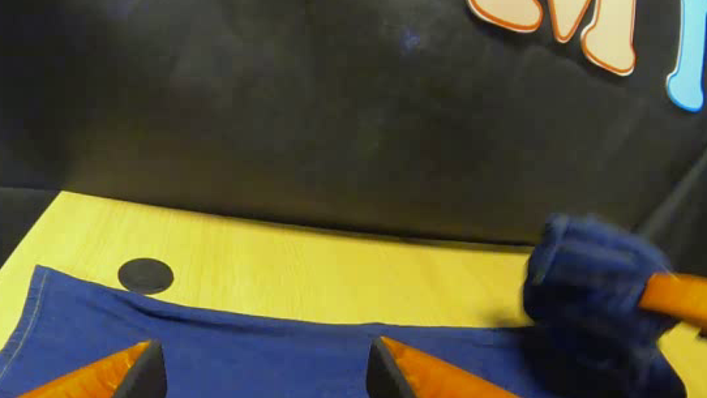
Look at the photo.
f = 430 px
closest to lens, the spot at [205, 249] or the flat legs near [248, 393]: The flat legs near [248, 393]
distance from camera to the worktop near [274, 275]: 16.5 inches
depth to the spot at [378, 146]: 17.9 inches
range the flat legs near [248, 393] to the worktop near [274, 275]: 6.7 inches
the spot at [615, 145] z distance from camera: 21.5 inches
